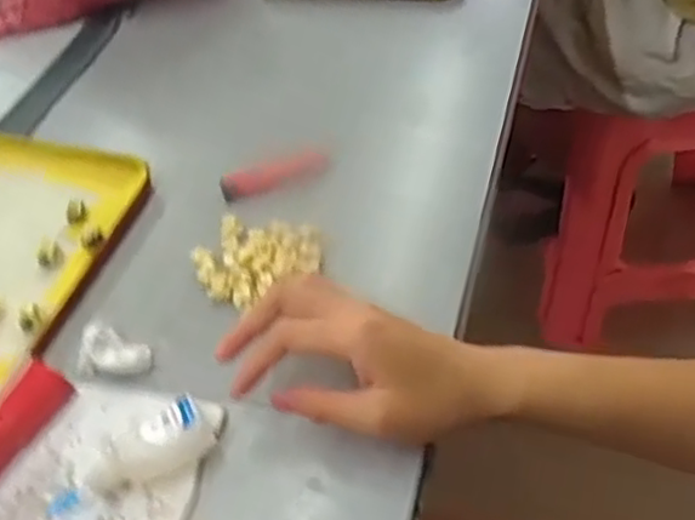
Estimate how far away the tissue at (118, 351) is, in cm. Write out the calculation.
Edge pixels: (81, 339), (151, 369)
Physical span ≈ 4.7 cm
Apparent span = √((151 − 81)² + (369 − 339)²) = 76 px
Focal length ≈ 790 px
Depth = focal length × physical span / apparent span = 790 × 4.7 / 76 = 48.9 cm
